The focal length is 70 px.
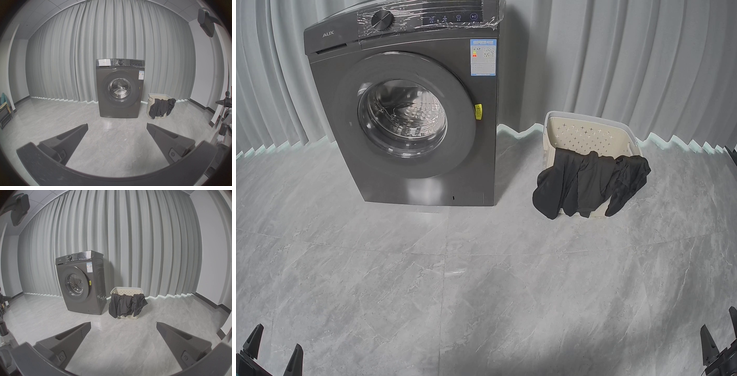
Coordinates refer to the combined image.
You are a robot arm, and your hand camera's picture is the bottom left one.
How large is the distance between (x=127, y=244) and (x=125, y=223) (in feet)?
1.304

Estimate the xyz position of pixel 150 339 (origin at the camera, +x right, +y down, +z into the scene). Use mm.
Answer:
(324, 547, 520)

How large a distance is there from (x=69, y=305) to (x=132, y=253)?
4.394 feet

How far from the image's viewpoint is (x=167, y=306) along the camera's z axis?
99.7 centimetres

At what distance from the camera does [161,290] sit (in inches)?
51.46

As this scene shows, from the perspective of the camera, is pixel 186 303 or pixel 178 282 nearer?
pixel 186 303

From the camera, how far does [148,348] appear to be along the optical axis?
0.436 m

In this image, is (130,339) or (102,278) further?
(102,278)

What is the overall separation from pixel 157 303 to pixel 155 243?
1.094m

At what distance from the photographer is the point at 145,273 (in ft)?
4.068

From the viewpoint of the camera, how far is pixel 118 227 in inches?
42.87

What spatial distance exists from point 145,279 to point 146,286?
0.505 feet

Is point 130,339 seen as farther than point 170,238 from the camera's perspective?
No

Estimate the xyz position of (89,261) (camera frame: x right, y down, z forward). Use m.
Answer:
(-0.291, -0.237, 0.741)

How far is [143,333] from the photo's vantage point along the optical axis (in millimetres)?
603

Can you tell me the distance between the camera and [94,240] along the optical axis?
1170 millimetres

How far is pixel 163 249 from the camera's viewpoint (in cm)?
110.8
